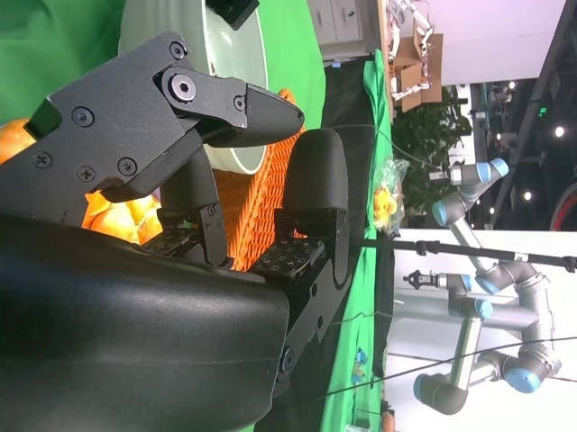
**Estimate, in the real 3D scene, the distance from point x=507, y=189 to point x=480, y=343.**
About 446 centimetres.

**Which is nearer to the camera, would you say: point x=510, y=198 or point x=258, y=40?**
Point x=258, y=40.

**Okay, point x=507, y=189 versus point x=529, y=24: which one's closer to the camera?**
Point x=529, y=24.

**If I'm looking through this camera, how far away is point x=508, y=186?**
About 524 centimetres.

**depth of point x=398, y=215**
About 123 centimetres.

